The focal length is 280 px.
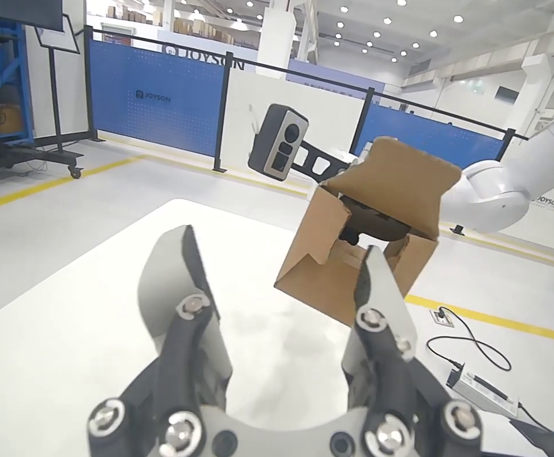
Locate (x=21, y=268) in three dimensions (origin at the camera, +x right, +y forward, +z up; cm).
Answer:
(-118.7, 124.4, -17.9)

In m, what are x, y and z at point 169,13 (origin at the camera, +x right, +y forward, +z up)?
(-1.654, 4.364, 3.304)

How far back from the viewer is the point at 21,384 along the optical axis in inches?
10.38

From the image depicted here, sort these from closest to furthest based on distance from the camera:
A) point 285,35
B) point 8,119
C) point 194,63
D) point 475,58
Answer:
point 8,119, point 194,63, point 285,35, point 475,58

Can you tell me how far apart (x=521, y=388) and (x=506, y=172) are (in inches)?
54.77

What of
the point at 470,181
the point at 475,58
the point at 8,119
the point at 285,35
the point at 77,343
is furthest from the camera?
the point at 475,58

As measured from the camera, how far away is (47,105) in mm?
2626

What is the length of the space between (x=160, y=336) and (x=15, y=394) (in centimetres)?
31.3

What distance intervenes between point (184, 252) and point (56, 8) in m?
2.751

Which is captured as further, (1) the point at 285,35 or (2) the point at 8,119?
(1) the point at 285,35

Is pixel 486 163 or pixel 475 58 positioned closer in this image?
pixel 486 163

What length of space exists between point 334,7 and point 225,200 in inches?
210.07

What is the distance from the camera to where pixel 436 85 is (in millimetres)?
5582

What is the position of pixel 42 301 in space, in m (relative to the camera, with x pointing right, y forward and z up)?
(-0.322, 0.367, -0.099)

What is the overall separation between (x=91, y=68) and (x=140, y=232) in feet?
11.353

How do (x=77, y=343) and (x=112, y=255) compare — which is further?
(x=112, y=255)

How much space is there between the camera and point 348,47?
20.274 feet

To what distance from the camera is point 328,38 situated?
6.155 m

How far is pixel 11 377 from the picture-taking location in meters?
0.266

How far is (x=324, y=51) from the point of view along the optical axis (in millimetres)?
6234

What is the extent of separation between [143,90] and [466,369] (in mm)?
3655

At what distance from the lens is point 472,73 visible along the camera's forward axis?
5.093m

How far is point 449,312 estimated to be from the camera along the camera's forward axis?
1655mm
